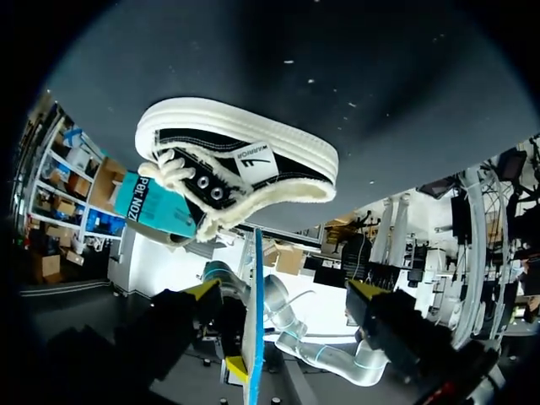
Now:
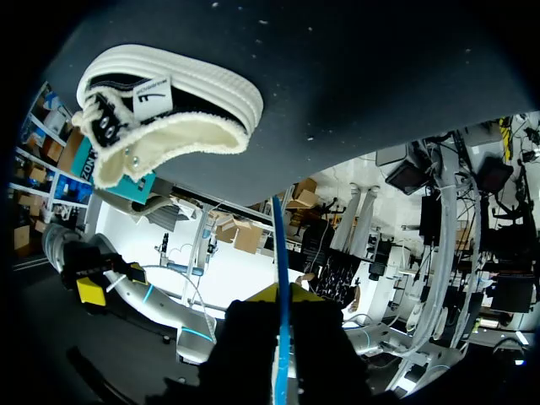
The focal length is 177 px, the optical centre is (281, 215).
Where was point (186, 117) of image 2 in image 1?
[293, 182]
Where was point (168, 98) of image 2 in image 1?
[273, 164]
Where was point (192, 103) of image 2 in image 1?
[294, 168]
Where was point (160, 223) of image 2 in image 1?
[197, 251]
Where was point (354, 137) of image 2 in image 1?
[405, 179]
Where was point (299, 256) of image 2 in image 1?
[340, 272]
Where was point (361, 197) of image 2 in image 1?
[394, 207]
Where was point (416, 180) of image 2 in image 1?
[444, 185]
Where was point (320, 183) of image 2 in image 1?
hidden
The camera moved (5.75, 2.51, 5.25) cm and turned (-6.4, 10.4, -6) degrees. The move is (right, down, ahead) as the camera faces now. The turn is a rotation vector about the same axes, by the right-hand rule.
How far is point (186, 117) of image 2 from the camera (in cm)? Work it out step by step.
Same point in image 1: (293, 182)
Lens distortion: too large to triangulate
Estimated depth ≈ 10.4 cm
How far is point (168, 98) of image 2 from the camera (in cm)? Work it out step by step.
Same point in image 1: (273, 164)
Lens distortion: too large to triangulate
Estimated depth ≈ 9.2 cm
